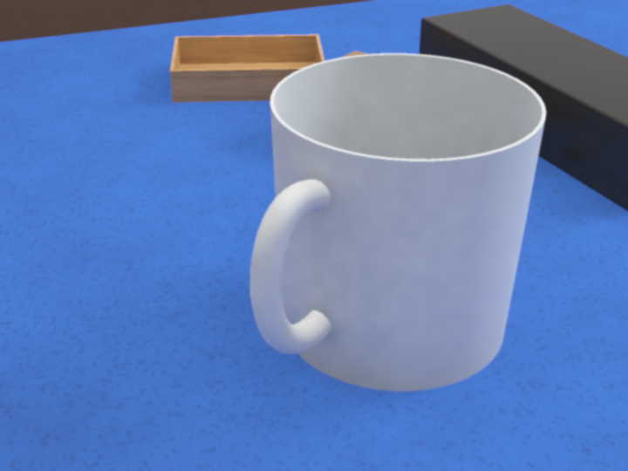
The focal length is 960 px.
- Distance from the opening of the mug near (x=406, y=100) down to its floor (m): 0.091
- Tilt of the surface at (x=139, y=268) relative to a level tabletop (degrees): 0
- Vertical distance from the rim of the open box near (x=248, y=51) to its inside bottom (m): 0.018
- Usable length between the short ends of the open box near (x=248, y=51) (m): 0.087
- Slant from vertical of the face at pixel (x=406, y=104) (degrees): 2
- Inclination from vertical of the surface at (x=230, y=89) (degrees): 0
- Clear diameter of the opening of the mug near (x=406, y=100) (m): 0.092
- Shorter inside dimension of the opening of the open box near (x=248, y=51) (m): 0.057
